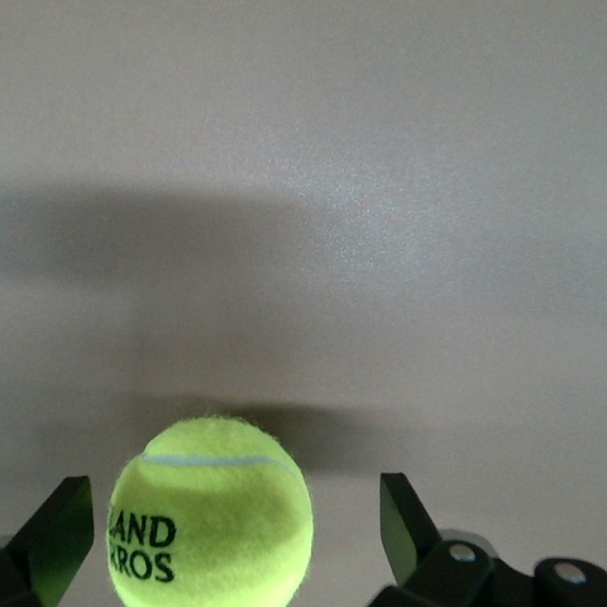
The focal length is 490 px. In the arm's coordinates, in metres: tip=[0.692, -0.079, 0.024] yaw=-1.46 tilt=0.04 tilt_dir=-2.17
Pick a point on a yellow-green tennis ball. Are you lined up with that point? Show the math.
Yellow-green tennis ball: pixel (209, 514)
Going straight down, the gripper lands at: (236, 483)
Gap right in the image ≈ -0.006 m
Gap up in the image ≈ 0.008 m (measured parallel to the ground, though from here the point appears below the landing spot)
Image right, in the arm's axes = (cos(yaw), sin(yaw)) = (cos(-1.46), sin(-1.46)) = (0.111, -0.994)
Image up, in the arm's axes = (-sin(yaw), cos(yaw)) = (0.994, 0.111)
Move = gap right * image right + gap up * image up = -0.006 * (0.111, -0.994) + 0.008 * (0.994, 0.111) = (0.007, 0.007) m
Target = tip + move = (0.692, -0.079) + (0.007, 0.007) = (0.699, -0.072) m
Length of the move = sqrt(0.007^2 + 0.007^2) = 0.010 m
Lined up (within 0.02 m)? 0.010 < 0.02, so yes
